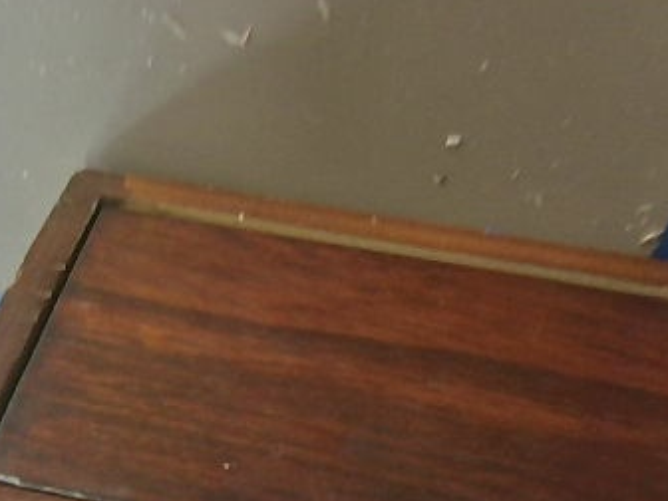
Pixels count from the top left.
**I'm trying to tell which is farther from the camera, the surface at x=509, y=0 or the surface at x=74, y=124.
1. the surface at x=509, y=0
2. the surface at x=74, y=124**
2

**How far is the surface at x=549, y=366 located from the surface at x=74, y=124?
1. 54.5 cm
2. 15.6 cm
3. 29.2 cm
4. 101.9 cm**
2

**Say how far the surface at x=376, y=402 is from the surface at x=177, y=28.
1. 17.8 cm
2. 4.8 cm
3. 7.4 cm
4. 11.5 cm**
4

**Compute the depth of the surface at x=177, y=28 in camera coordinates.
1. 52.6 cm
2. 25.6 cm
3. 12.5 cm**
2

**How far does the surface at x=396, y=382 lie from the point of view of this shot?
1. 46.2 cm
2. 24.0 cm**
2

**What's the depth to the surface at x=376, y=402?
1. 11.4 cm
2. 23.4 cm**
2

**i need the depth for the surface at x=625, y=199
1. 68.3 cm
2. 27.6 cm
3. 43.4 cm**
2

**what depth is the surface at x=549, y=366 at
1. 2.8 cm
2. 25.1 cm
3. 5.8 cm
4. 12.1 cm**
2

